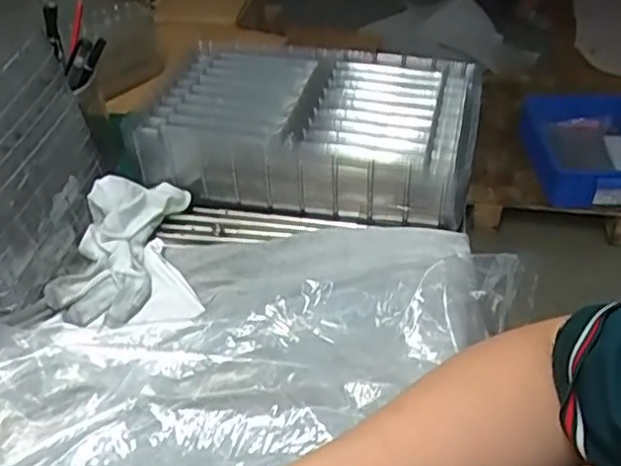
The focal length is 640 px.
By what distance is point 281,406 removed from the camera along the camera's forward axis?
1.304ft

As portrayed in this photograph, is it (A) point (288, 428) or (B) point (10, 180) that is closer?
(A) point (288, 428)

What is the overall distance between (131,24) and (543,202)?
1.222 meters

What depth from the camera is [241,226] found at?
0.536 meters

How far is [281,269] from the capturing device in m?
0.484

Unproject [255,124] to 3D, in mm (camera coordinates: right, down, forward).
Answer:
(-47, -91, 543)

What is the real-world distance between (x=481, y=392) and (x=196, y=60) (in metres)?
0.460

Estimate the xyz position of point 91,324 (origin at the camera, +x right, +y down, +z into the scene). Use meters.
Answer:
(-0.153, 0.064, 0.451)

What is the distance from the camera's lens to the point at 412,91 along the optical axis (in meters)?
0.587

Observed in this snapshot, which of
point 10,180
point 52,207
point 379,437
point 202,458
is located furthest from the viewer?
point 52,207

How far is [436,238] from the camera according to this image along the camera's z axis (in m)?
0.494

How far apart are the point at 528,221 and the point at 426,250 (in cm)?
131.9

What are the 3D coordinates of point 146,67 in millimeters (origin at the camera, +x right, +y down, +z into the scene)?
(-212, -214, 835)

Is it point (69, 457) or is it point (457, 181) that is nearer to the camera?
point (69, 457)

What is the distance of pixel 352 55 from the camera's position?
2.073 ft

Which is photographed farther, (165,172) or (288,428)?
(165,172)

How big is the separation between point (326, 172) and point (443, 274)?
0.408 ft

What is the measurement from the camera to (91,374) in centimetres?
40.2

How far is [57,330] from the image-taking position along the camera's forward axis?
0.442 m

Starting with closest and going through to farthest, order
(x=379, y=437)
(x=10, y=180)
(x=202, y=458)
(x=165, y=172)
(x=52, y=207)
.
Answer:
1. (x=379, y=437)
2. (x=202, y=458)
3. (x=10, y=180)
4. (x=52, y=207)
5. (x=165, y=172)

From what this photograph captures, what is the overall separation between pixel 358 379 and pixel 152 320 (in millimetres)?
150

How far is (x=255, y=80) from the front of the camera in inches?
23.58

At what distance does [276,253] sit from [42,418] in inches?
7.59
